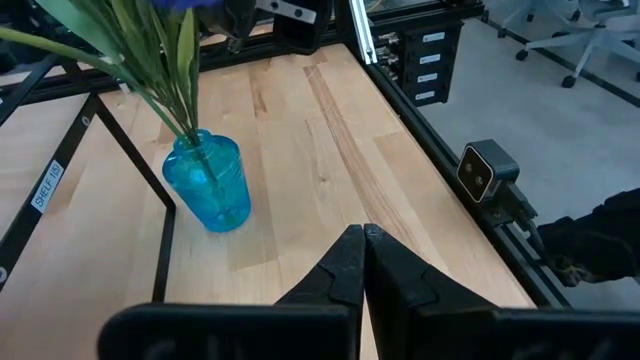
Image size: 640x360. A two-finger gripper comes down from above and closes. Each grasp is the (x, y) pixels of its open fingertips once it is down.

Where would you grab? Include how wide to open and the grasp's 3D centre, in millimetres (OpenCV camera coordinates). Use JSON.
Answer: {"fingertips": [[449, 181], [531, 192]], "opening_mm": 71, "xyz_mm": [156, 3, 302]}

